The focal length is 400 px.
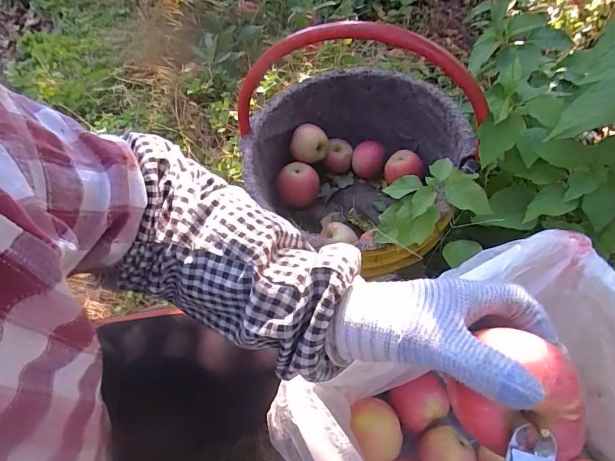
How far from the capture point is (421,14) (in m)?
1.120

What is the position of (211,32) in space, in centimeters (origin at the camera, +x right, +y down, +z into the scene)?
(-24.1, -49.9, 102.9)

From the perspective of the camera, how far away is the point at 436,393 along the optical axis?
1.690 feet

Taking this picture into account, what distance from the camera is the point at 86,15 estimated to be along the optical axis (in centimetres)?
121.3

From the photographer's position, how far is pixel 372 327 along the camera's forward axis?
0.780ft

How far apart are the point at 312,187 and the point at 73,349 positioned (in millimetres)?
608

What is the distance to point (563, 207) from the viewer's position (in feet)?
1.671

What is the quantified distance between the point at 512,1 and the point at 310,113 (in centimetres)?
63.9

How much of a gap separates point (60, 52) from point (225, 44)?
0.442 metres

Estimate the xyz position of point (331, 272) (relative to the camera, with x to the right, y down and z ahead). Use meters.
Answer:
(0.015, 0.027, 0.243)

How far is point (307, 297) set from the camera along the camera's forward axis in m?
0.243

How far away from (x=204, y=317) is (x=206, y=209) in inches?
3.51

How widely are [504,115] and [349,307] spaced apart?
0.438 meters

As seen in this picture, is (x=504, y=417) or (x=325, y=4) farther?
(x=325, y=4)

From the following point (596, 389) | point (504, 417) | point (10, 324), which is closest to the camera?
point (10, 324)

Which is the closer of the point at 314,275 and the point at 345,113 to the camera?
the point at 314,275

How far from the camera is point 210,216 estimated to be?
1.003ft

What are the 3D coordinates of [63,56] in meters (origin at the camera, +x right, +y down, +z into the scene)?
(-0.644, -0.458, 1.085)

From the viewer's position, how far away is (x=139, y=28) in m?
1.047

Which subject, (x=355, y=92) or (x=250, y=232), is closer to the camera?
(x=250, y=232)

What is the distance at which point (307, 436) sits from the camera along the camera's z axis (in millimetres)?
337

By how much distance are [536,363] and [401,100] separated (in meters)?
0.646

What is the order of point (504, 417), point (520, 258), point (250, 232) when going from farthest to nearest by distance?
1. point (520, 258)
2. point (250, 232)
3. point (504, 417)
